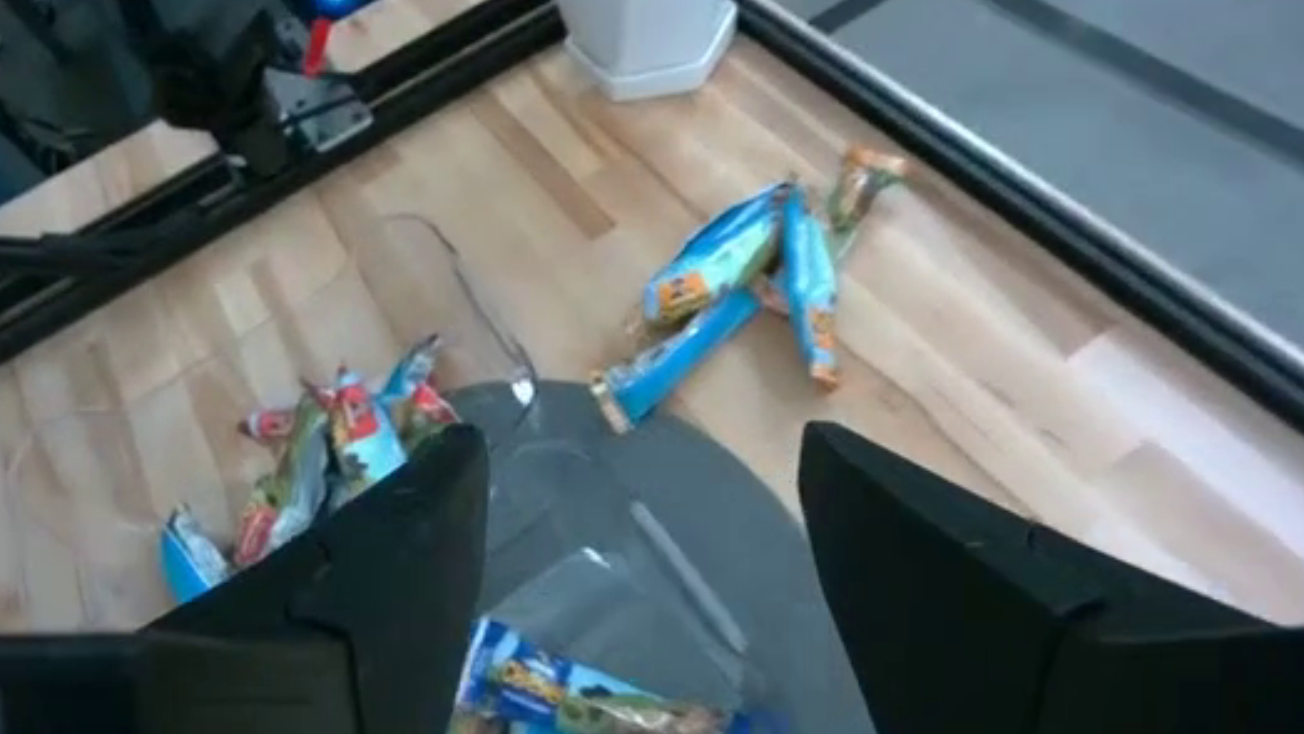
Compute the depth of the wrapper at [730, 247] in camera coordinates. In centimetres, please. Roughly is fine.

Roughly 48 cm from the viewpoint.

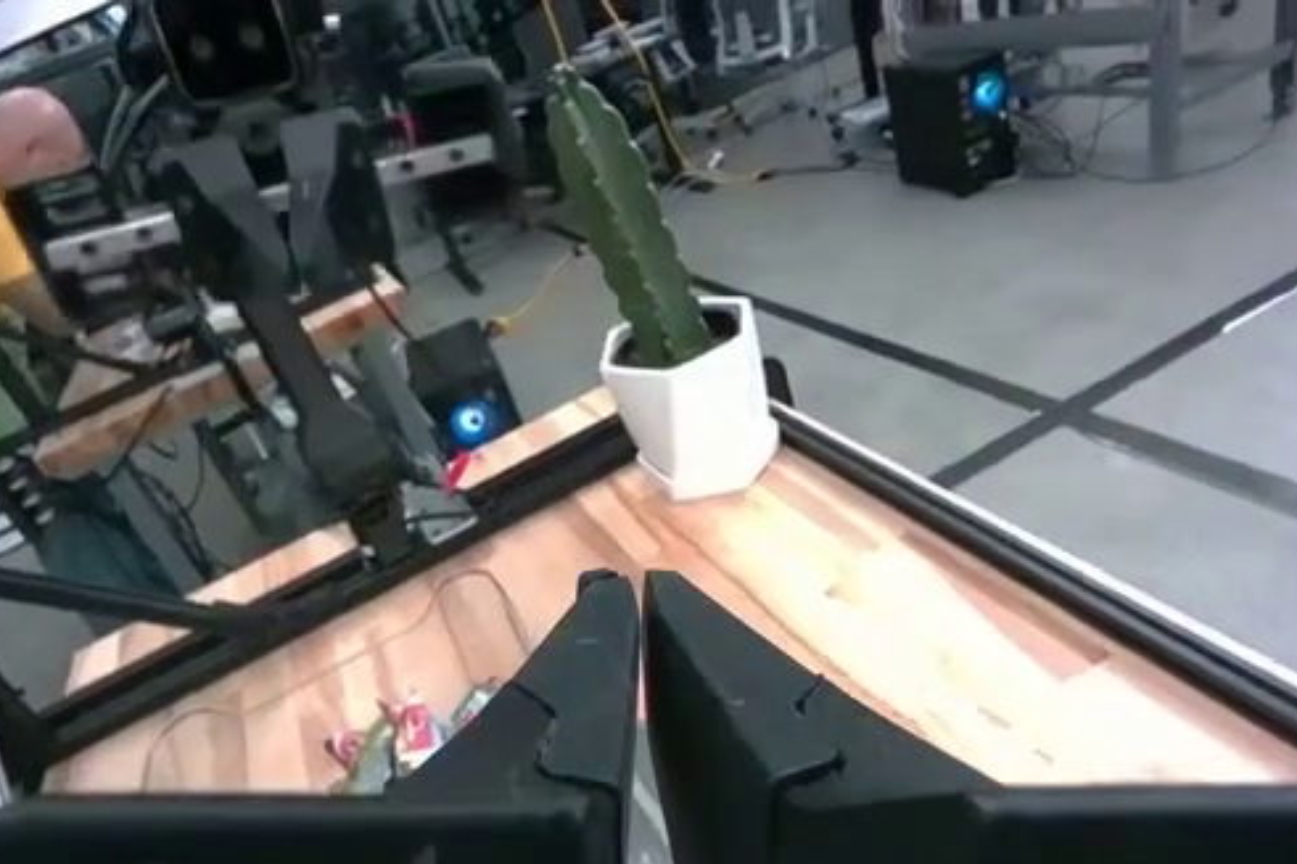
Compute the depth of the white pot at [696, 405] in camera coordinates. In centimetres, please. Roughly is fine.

Roughly 71 cm from the viewpoint.

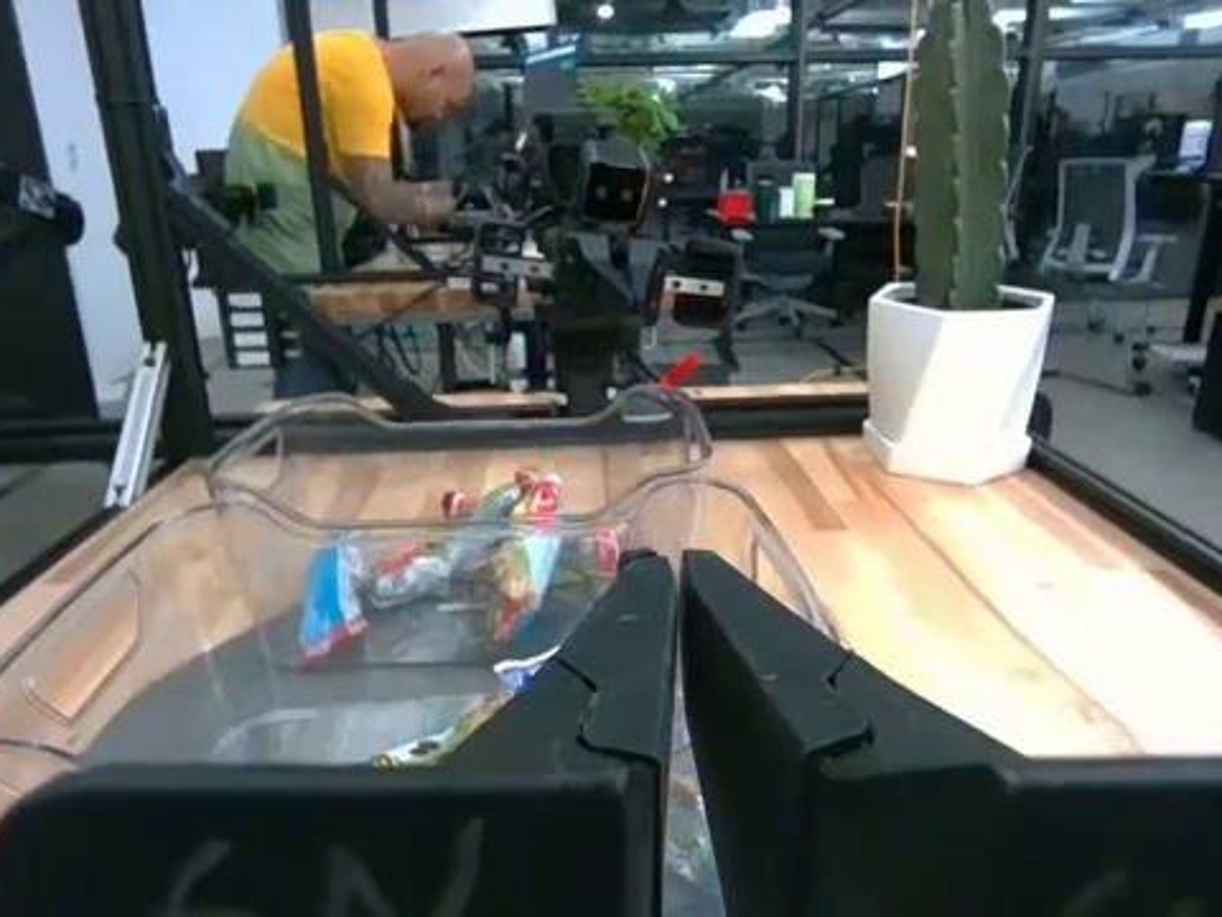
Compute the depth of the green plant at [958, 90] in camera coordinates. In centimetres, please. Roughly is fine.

Roughly 59 cm from the viewpoint.

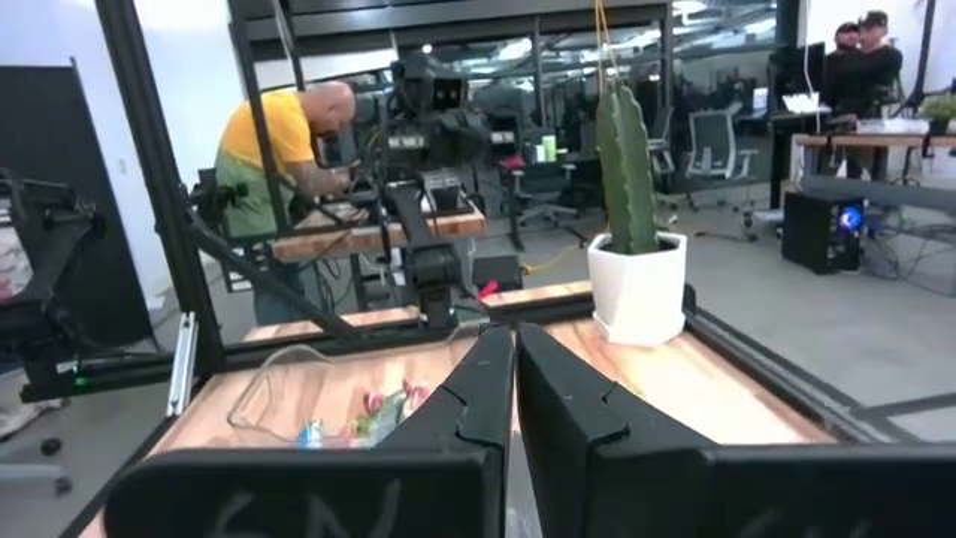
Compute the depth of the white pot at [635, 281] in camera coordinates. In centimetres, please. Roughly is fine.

Roughly 66 cm from the viewpoint.

